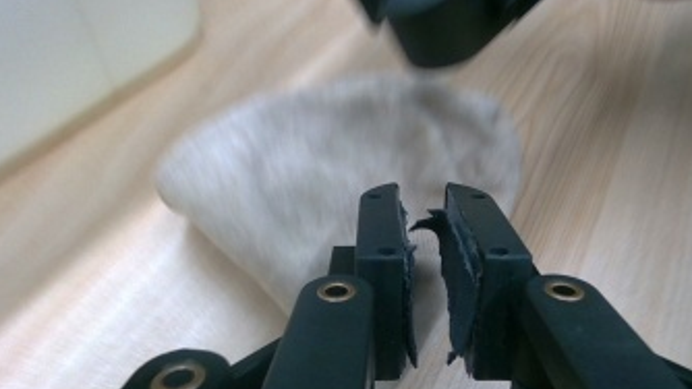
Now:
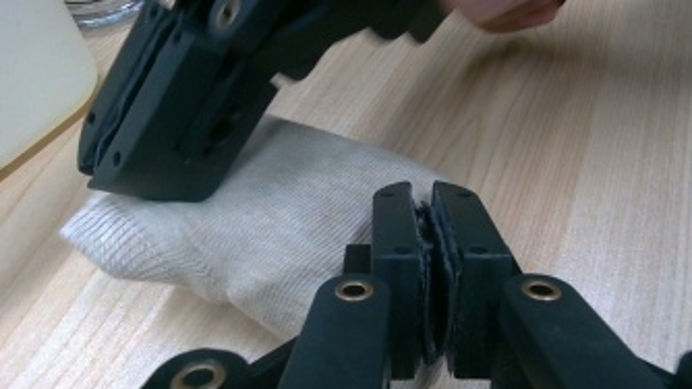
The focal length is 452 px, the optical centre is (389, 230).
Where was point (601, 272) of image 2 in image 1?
[623, 259]
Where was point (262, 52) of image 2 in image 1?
moved
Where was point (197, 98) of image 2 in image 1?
moved
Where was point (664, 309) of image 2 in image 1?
[669, 294]
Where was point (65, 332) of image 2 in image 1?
[180, 244]
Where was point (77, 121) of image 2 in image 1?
[180, 65]
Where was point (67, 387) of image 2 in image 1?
[185, 289]
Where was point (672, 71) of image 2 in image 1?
out of view
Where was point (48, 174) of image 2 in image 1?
[156, 109]
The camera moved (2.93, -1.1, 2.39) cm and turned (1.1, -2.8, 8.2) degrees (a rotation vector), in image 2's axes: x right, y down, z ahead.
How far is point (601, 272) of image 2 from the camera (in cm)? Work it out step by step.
Same point in image 1: (623, 259)
Lens distortion: small
With the camera's turn undone = (623, 259) rotated by (-1.1, 2.8, -8.2) degrees = (654, 232)
Parallax in x = 654 - 601 = 53 px
Pixels from centre = 654 - 389 = 265 px
Depth = (focal length * move right - pixels from centre * move ahead) / parallax = (452 * 2.93 - 265 * 2.39) / 53 = (1324.36 - 633.35) / 53 = 691.01 / 53 = 13.0 cm
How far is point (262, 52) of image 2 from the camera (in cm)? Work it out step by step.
Same point in image 1: it moved, so can't triangulate
Depth: about 8.5 cm
